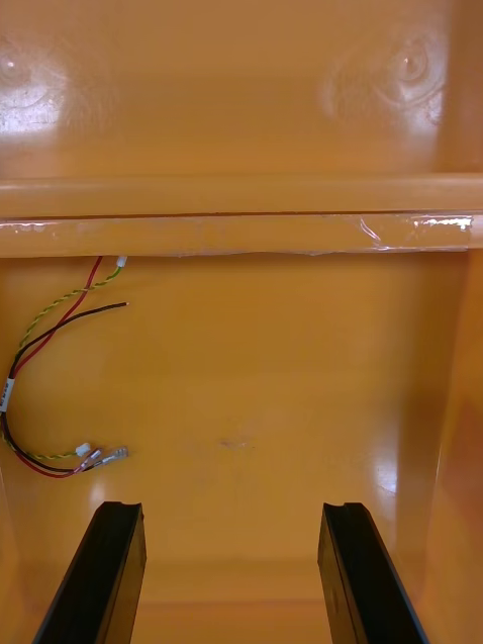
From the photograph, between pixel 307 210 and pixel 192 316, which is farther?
pixel 192 316

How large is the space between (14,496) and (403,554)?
0.930ft

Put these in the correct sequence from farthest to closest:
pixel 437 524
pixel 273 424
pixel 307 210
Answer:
pixel 437 524 > pixel 273 424 > pixel 307 210

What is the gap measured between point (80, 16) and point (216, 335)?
18.2 cm

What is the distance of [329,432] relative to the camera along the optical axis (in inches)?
10.48

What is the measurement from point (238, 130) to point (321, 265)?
0.290ft

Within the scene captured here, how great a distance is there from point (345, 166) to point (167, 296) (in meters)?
0.126

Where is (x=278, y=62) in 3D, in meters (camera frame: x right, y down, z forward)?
(0.019, -0.136, 0.207)

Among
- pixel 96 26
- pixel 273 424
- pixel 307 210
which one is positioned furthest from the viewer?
pixel 273 424

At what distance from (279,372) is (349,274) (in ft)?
0.242

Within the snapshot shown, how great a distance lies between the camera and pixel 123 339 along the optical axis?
242 mm

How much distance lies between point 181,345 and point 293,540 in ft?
0.550

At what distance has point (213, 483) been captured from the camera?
0.272 metres

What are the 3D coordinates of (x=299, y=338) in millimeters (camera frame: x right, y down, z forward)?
(36, 10, 248)

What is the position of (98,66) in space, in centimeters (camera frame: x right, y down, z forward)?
(-7.5, -13.3, 20.4)

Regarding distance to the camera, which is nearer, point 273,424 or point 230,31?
point 230,31

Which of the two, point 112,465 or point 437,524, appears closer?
point 112,465

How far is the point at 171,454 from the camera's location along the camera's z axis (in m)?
0.264

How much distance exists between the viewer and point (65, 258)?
8.99 inches

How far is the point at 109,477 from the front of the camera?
0.267 meters

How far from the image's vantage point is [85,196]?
0.161m

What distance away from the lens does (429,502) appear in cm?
28.5

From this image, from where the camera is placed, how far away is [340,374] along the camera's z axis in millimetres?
256
